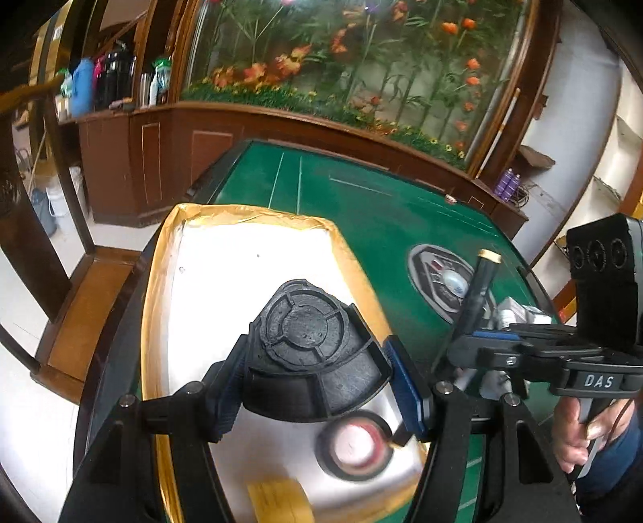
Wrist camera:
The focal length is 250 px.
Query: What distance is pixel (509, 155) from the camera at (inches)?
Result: Looks like 44.3 inches.
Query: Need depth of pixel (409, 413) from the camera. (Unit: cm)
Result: About 7.0 centimeters.
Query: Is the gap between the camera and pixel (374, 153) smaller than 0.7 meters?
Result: no
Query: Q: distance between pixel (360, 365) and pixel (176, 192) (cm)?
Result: Somewhere around 148.4 centimeters.
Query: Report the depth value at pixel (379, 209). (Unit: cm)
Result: Somewhere near 44.8 centimeters.
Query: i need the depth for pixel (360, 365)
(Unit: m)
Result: 0.090 meters or so.
